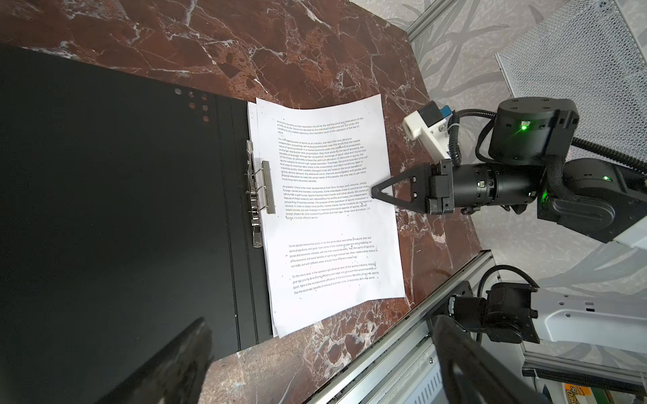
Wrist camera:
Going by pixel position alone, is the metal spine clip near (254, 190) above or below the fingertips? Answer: In the photo, the metal spine clip near (254, 190) is above the fingertips.
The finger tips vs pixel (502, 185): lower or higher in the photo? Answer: In the photo, the finger tips appear lower than pixel (502, 185).
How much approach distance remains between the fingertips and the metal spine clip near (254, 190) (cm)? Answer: Estimated 22.0 cm.
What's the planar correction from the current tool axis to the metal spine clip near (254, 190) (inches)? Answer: It's 3.4 in to the left and 1.4 in down.
